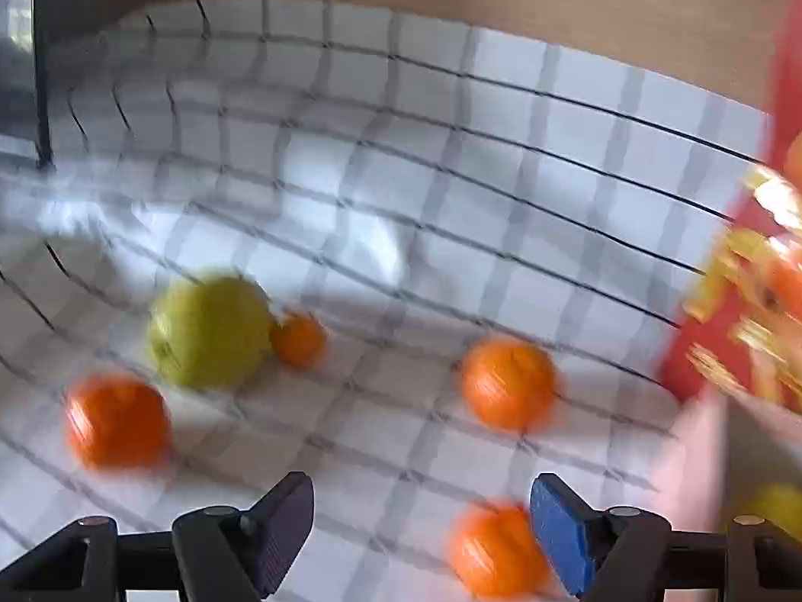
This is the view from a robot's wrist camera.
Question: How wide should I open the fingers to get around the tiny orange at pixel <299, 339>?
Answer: 1.2 in

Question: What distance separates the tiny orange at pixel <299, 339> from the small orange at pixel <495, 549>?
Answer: 5.9 in

